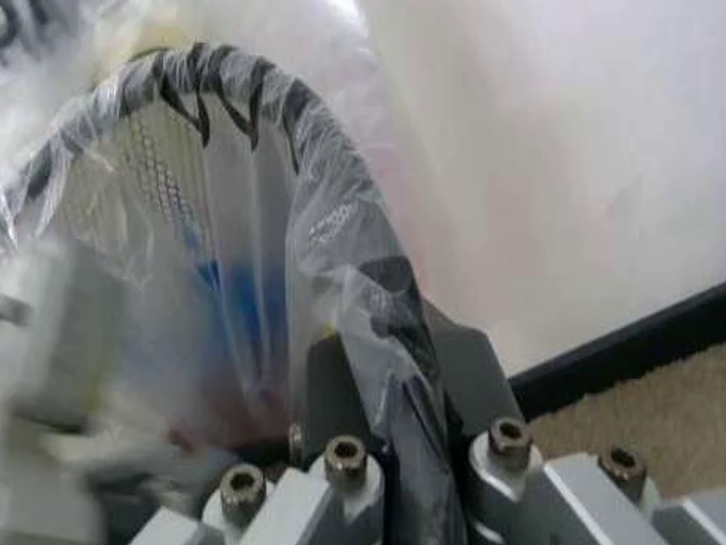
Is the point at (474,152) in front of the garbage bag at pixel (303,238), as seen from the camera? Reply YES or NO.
NO
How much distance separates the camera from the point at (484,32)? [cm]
40.3
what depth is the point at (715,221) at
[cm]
48.3
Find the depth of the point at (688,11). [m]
0.414
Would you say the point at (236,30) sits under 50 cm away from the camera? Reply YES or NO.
YES
